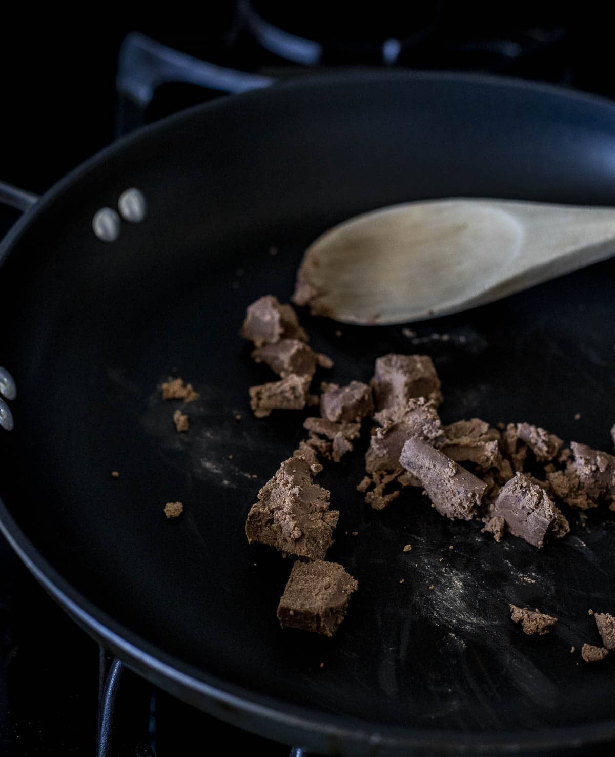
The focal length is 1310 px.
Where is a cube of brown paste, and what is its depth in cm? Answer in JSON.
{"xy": [293, 512], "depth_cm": 38.5}
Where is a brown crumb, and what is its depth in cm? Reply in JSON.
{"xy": [532, 620], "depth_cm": 37.6}
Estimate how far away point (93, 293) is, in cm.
46.1
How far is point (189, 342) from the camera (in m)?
0.456
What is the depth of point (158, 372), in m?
0.446
